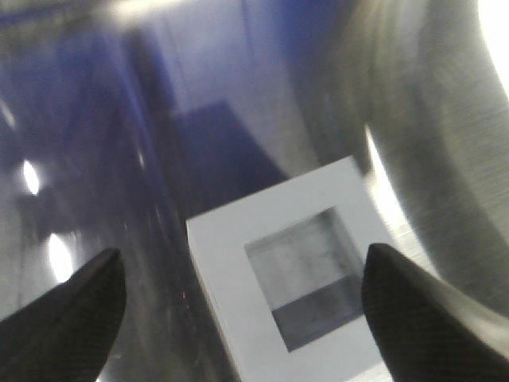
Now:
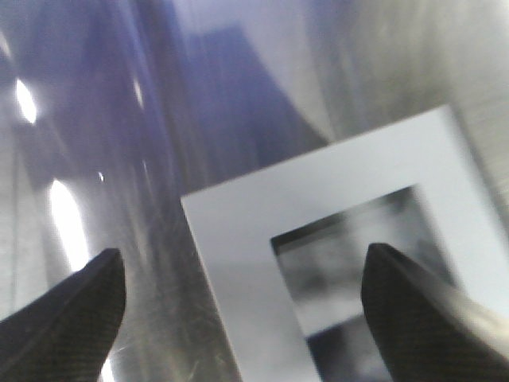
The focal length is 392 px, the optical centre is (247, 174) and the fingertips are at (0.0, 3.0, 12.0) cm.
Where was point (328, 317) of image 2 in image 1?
[286, 297]
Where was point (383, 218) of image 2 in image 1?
[319, 230]
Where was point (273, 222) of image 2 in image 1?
[246, 235]
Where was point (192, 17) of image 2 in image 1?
[190, 99]
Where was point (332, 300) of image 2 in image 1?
[288, 285]
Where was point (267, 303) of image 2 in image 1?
[245, 290]
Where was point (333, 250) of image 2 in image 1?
[288, 252]
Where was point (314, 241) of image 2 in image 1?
[275, 247]
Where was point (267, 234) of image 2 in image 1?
[242, 242]
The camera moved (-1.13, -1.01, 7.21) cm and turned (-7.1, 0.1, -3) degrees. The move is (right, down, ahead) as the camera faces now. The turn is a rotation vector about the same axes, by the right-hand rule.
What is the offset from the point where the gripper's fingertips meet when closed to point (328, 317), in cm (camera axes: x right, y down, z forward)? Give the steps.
Match in image 1: (286, 297)
Lens distortion: small
With the camera's turn undone = (286, 297) rotated by (7.1, -0.1, 3) degrees = (279, 247)
Disparity in y = 247 − 317 = -70 px
Pixels from centre = 247 − 174 = 73 px
Depth = (focal length × move down − pixels from centre × move ahead) / disparity = (392 × (-1.01) − 73 × 7.21) / (-70) = (-395.92 − 526.33) / (-70) = -922.25 / (-70) = 13.2 cm
Right of the camera = (x − centre x) × depth / focal length = (328 − 247) × 13.2 / 392 = 2.7 cm
Down from the camera = (y − centre y) × depth / focal length = (317 − 174) × 13.2 / 392 = 4.8 cm
Offset = (right, down, depth) − fingertips = (2.7, 4.8, 13.2) − (0.0, 3.0, 12.0) = (2.7, 1.8, 1.2) cm
If I closed now, would that point be between the fingertips? no
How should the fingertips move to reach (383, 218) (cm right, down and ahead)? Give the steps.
Match in image 1: (319, 230)
Lens distortion: small
With the camera's turn undone = (319, 230) rotated by (7.1, -0.1, 3) degrees = (316, 185)
Disparity in x = 316 − 383 = -67 px
Pixels from centre = 316 − 247 = 69 px
Depth = (focal length × move right − pixels from centre × move ahead) / disparity = (392 × (-1.13) − 69 × 7.21) / (-67) = (-442.96 − 497.49) / (-67) = -940.45 / (-67) = 14.0 cm
Right of the camera = (x − centre x) × depth / focal length = (383 − 247) × 14.0 / 392 = 4.9 cm
Down from the camera = (y − centre y) × depth / focal length = (218 − 174) × 14.0 / 392 = 1.6 cm
Offset = (right, down, depth) − fingertips = (4.9, 1.6, 14.0) − (0.0, 3.0, 12.0) = (4.9, -1.4, 2.0) cm
If I closed now, would that point be between the fingertips? no
